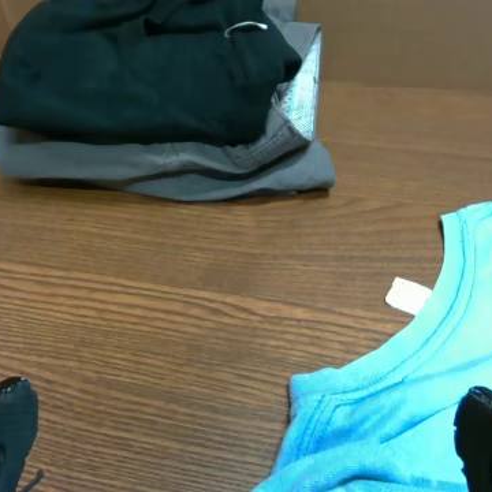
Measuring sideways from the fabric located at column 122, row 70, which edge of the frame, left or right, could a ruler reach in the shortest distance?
left
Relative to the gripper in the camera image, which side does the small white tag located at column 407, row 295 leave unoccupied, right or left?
left
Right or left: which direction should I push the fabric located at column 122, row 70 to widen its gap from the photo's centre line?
left
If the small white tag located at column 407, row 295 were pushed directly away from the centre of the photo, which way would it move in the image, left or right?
right
